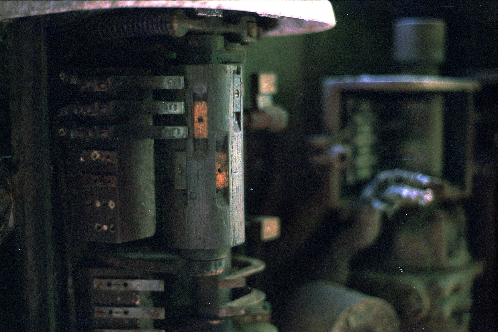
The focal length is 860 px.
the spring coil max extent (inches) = 3
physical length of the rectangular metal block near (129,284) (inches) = 3
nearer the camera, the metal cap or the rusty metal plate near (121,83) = rusty metal plate
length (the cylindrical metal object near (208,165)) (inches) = 8
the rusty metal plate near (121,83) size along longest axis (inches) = 5
